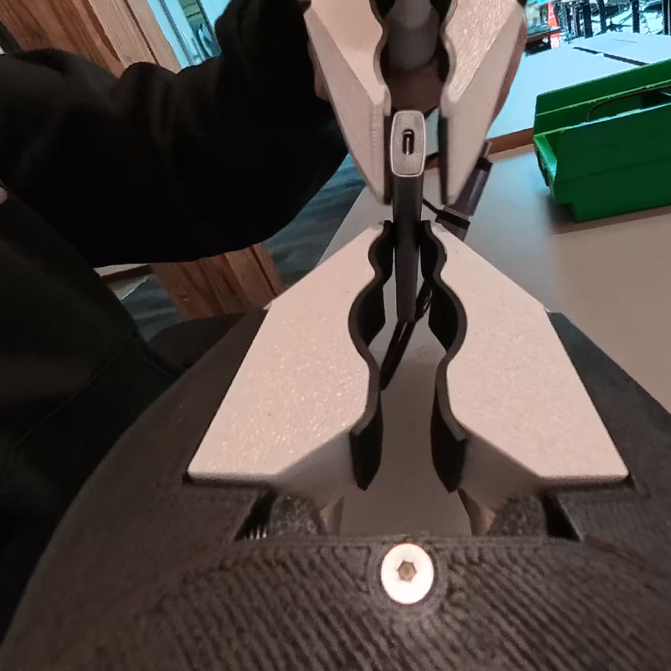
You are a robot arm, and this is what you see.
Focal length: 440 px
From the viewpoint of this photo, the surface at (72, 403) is 34.5 cm away.
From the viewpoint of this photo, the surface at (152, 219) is 40.1 cm away.
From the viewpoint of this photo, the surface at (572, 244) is 38.3 cm away.
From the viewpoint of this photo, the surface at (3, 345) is 32.6 cm away.
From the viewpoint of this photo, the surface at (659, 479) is 6.0 cm away.
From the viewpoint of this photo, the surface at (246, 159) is 33.9 cm away.
